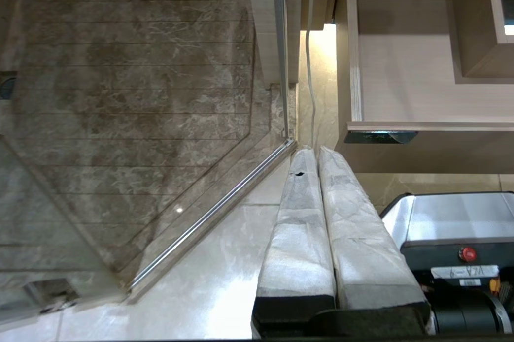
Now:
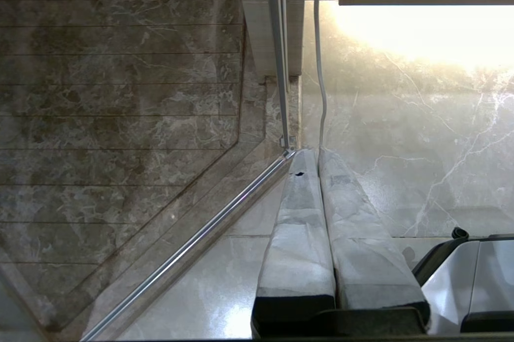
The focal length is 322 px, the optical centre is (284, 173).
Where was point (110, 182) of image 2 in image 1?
[152, 164]
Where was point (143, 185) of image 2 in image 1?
[177, 166]
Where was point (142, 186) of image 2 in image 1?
[177, 167]
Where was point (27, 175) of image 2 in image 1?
[88, 158]
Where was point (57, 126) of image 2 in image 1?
[110, 121]
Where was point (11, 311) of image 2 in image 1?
[82, 258]
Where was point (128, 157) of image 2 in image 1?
[165, 145]
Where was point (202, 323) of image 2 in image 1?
[223, 268]
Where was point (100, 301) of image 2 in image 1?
[148, 250]
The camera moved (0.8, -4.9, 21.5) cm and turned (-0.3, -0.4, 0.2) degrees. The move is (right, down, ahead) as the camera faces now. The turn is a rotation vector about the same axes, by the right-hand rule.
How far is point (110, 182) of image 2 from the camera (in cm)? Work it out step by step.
Same point in image 1: (152, 164)
Lens distortion: small
With the camera's turn undone = (152, 164) rotated by (0.3, 0.4, -0.2) degrees = (155, 163)
Shift in x = 155 − 110 = 45 px
Pixels from centre = 155 − 284 = -129 px
Depth = (focal length × move right − pixels from centre × move ahead) / shift = (322 × 0.8 − (-129) × 21.5) / 45 = (257.6 − (-2773.5)) / 45 = 3031.1 / 45 = 67.4 cm
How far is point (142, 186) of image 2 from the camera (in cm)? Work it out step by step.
Same point in image 1: (177, 167)
Lens distortion: small
With the camera's turn undone = (177, 167) rotated by (0.3, 0.4, -0.2) degrees = (179, 166)
Shift in x = 179 − 142 = 37 px
Pixels from centre = 179 − 284 = -105 px
Depth = (focal length × move right − pixels from centre × move ahead) / shift = (322 × 0.8 − (-105) × 21.5) / 37 = (257.6 − (-2257.5)) / 37 = 2515.1 / 37 = 68.0 cm
